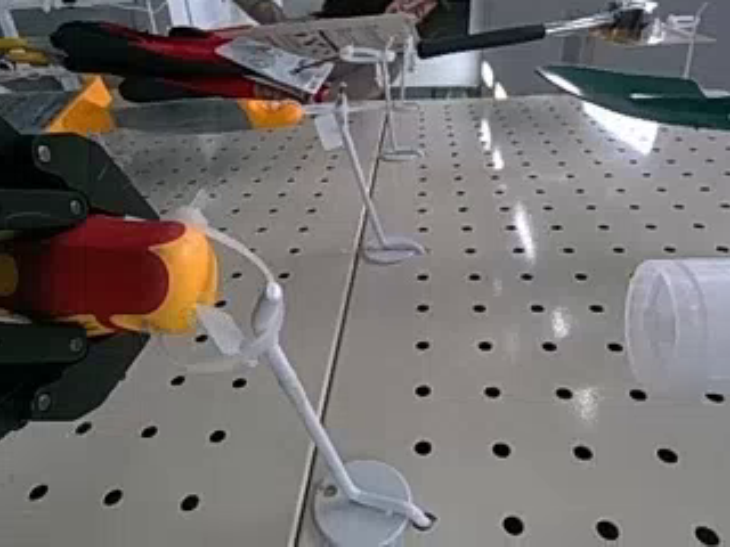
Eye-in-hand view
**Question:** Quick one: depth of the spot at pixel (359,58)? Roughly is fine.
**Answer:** 0.39 m from the camera.

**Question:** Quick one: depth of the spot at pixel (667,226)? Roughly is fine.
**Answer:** 0.31 m from the camera.

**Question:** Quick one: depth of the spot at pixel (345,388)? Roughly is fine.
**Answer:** 0.21 m from the camera.

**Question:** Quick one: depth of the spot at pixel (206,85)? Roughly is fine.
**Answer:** 0.39 m from the camera.

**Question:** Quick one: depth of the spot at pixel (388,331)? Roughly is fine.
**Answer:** 0.24 m from the camera.

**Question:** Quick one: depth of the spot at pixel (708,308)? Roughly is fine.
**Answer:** 0.10 m from the camera.

